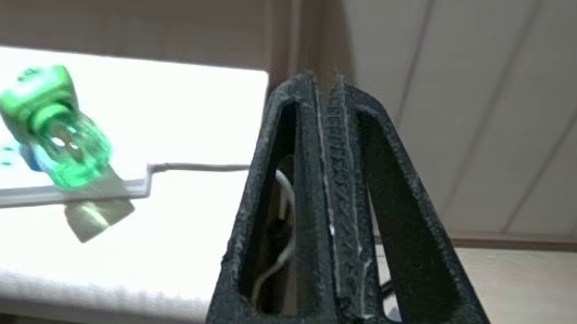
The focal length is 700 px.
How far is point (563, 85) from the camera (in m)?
0.927
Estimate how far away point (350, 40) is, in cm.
88.2
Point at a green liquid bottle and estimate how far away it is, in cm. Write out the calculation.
Position in the image: (51, 127)
Endpoints: (22, 73), (88, 184)
Size in pixels = √((88 − 22)² + (184 − 73)²) = 129 px
True size ≈ 8.5 cm
Depth = focal length × true size / size in pixels = 700 × 8.5 / 129 = 46.1 cm
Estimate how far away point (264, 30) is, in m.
0.635
